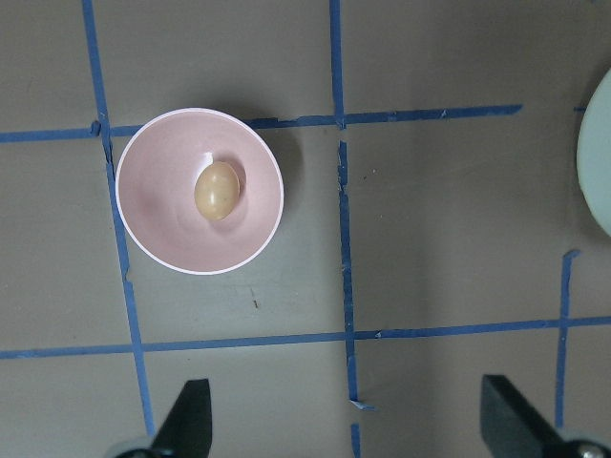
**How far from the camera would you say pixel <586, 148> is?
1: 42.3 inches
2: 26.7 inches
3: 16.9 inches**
3

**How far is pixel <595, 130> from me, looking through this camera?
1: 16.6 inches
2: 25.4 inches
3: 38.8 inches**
1

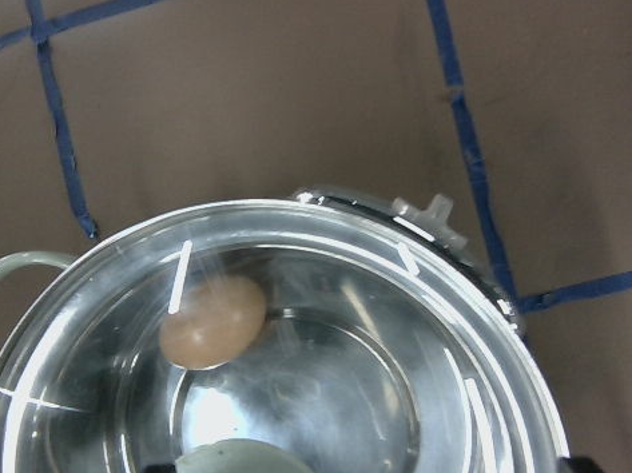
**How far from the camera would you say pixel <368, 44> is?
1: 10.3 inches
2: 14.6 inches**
2

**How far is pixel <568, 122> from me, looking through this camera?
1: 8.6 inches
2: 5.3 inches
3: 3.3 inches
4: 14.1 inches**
4

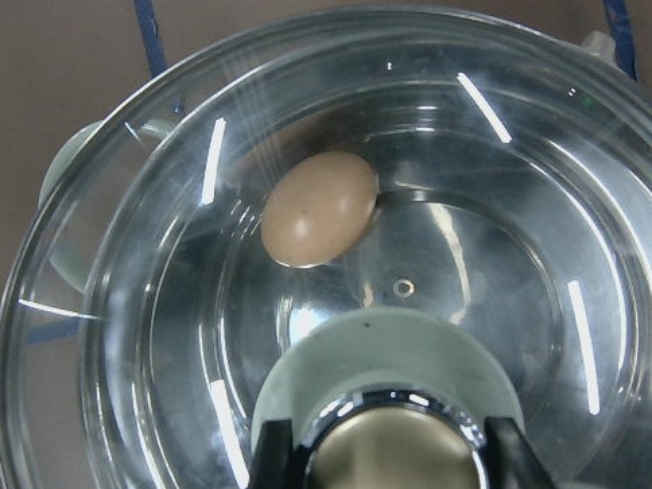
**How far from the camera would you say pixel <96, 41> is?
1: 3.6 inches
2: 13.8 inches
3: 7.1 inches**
2

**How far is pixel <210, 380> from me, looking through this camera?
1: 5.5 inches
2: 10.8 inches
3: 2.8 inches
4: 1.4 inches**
2

